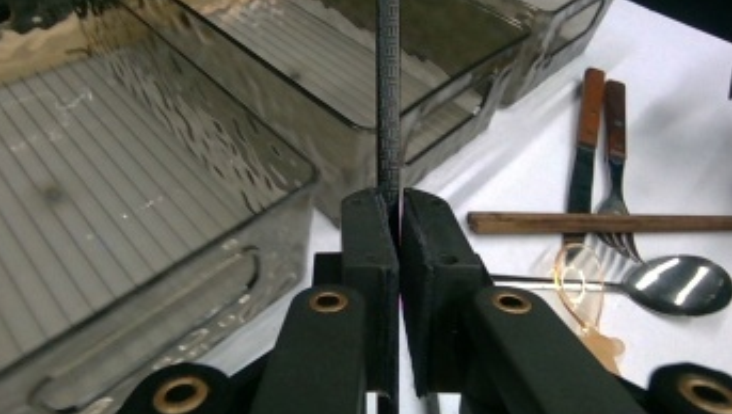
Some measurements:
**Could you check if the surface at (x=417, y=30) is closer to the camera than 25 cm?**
No.

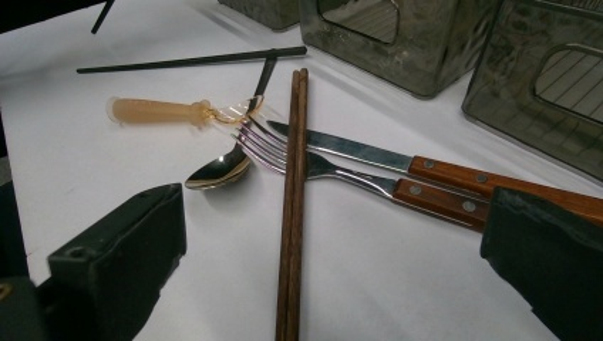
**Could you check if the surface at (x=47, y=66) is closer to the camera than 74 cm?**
Yes.

